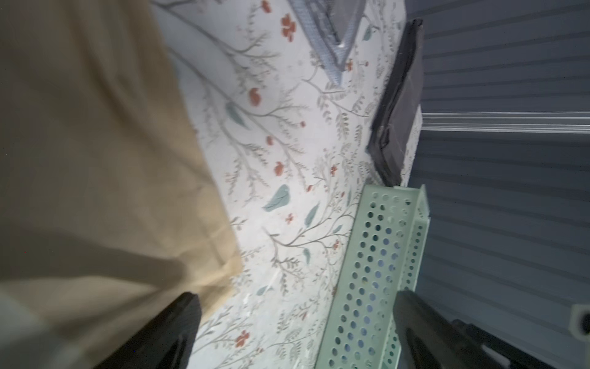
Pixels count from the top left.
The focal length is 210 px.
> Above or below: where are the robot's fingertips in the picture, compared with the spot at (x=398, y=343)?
above
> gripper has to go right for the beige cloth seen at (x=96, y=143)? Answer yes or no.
no
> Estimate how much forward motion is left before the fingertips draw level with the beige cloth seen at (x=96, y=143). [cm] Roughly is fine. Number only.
2
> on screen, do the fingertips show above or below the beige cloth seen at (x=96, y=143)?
below
